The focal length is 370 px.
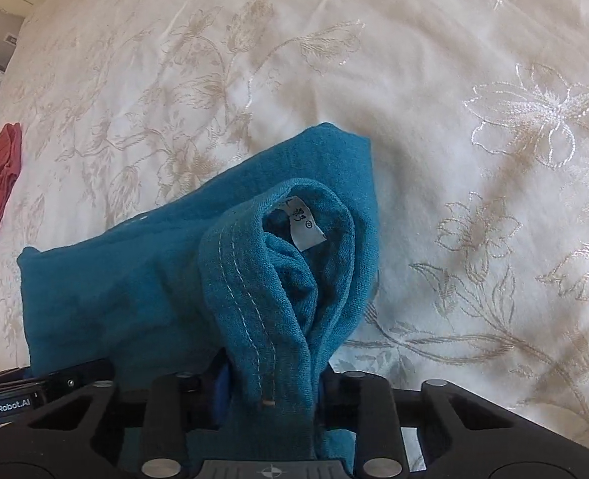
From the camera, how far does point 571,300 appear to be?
11.2cm

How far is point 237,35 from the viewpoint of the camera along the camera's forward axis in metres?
0.258

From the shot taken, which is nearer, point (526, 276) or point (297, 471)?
point (297, 471)

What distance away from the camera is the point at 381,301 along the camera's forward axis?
15.4cm

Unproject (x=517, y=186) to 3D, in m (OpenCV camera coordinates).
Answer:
(0.093, -0.024, 0.134)

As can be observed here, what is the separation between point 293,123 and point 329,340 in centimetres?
12.9

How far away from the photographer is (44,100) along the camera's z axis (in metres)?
0.496

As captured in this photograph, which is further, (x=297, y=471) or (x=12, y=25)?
(x=12, y=25)

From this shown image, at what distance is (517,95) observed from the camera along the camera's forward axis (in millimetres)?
145

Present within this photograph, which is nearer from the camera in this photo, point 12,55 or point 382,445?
point 382,445

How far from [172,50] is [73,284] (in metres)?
0.233

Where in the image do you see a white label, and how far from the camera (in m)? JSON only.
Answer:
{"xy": [304, 225], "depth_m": 0.137}

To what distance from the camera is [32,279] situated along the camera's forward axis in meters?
0.214

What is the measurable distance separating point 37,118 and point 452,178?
61.7 centimetres

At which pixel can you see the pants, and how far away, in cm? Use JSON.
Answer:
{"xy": [154, 299], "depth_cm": 17.2}

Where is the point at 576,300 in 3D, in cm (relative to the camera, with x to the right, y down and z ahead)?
(10.8, 2.0, 11.0)

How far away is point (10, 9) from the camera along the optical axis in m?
1.103

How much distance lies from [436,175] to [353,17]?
12.7 cm

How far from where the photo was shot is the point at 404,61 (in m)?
0.180

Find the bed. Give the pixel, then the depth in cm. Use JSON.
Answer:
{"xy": [123, 121], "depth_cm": 31.2}
